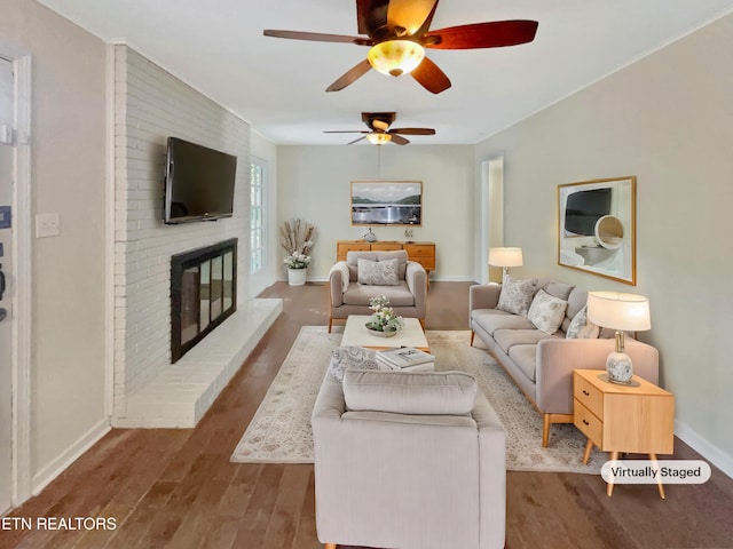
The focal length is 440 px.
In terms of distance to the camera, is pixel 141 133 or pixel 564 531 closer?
pixel 564 531

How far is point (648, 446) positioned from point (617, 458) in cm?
30

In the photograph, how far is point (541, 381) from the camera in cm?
280

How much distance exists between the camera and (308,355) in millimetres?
4488

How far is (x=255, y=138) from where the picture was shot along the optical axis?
23.4 feet

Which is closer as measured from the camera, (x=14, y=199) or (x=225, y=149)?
(x=14, y=199)

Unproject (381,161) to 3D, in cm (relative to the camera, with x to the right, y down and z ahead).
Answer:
(30, -216, 849)

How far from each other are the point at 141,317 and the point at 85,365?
55cm

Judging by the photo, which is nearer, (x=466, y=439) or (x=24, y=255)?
(x=466, y=439)

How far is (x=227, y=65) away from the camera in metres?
3.55

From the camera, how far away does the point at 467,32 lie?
2.11 metres

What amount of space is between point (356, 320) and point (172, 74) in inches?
109

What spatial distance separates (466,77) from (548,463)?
10.2 feet

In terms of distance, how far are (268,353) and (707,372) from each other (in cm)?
358

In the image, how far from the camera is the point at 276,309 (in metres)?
5.85

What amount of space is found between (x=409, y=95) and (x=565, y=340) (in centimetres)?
293

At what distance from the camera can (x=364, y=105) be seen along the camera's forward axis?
4.95m

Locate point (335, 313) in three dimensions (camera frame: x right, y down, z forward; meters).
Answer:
(-0.38, 0.47, 5.29)

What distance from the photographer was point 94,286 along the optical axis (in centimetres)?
281

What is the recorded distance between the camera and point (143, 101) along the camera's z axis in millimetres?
3199

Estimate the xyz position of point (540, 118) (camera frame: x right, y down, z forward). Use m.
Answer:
(2.01, -1.81, 5.14)

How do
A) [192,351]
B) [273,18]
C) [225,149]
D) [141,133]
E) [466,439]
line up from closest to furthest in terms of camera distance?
[466,439], [273,18], [141,133], [192,351], [225,149]

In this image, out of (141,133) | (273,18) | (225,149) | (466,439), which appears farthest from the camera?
(225,149)
